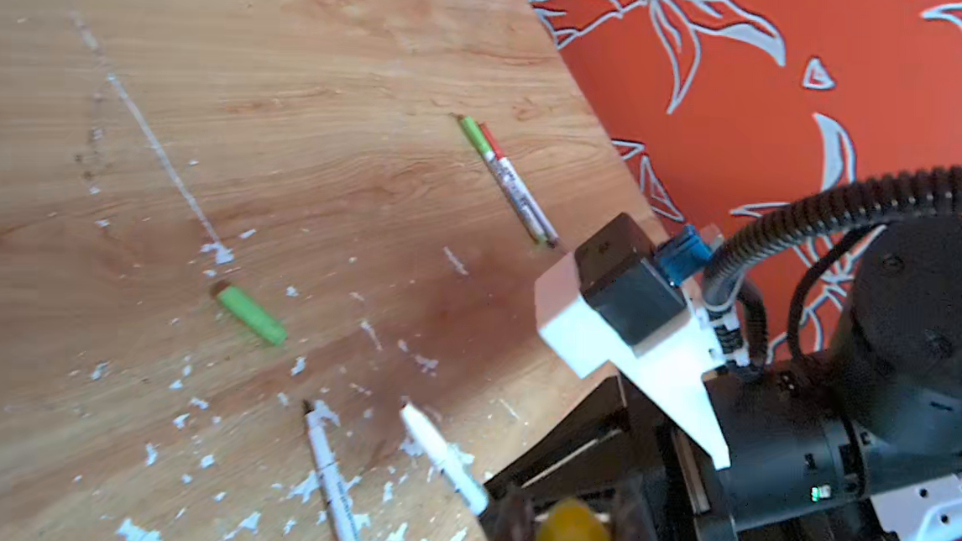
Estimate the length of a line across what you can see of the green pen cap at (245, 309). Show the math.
Physical span ≈ 5.1 cm
Edge pixels: (215, 284), (283, 342)
Span in pixels = sqrt((283 - 215)^2 + (342 - 284)^2) = 89 px
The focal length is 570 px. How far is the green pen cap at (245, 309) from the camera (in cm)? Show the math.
Distance = focal length * physical span / span in pixels = 570 * 5.1 / 89 = 32.7 cm
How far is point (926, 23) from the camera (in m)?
0.66
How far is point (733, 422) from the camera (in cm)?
23.0
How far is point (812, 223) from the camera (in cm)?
15.8
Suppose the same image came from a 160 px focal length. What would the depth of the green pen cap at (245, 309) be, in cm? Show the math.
Distance = focal length * physical span / span in pixels = 160 * 5.1 / 89 = 9.2 cm
